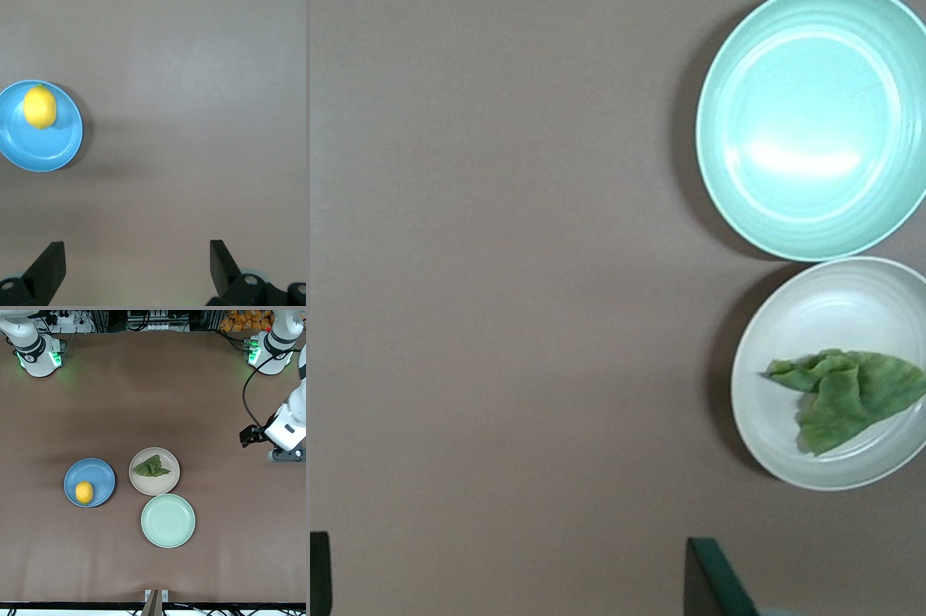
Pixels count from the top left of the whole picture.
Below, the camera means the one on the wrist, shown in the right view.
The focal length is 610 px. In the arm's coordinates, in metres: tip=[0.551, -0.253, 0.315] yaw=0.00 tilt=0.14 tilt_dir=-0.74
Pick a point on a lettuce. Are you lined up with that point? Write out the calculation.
Lettuce: at (845, 394)
Spot straight below the gripper: (491, 344)
Error right in the picture ≈ 0.287 m
Error up in the picture ≈ -0.048 m
Picture right, in the arm's axes = (cos(yaw), sin(yaw)) = (cos(0.00), sin(0.00)) = (1.000, 0.000)
Picture up, in the arm's axes = (-sin(yaw), cos(yaw)) = (0.000, 1.000)
Move = error right × picture right + error up × picture up = 0.287 × (1.000, 0.000) + (-0.048) × (0.000, 1.000) = (0.287, -0.048) m
Target = tip + move = (0.551, -0.253) + (0.287, -0.048) = (0.838, -0.301) m
Distance to move = √(0.287² + (-0.048)²) = 0.291 m
Lined up (within 0.02 m)? 0.291 ≥ 0.02, so no
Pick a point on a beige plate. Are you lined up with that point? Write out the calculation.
Beige plate: at (853, 293)
Spot straight below the gripper: (491, 344)
Error right in the picture ≈ 0.297 m
Error up in the picture ≈ 0.034 m
Picture right, in the arm's axes = (cos(yaw), sin(yaw)) = (cos(0.00), sin(0.00)) = (1.000, 0.000)
Picture up, in the arm's axes = (-sin(yaw), cos(yaw)) = (0.000, 1.000)
Move = error right × picture right + error up × picture up = 0.297 × (1.000, 0.000) + 0.034 × (0.000, 1.000) = (0.297, 0.034) m
Target = tip + move = (0.551, -0.253) + (0.297, 0.034) = (0.848, -0.219) m
Distance to move = √(0.297² + 0.034²) = 0.299 m
Lined up (within 0.02 m)? 0.299 ≥ 0.02, so no
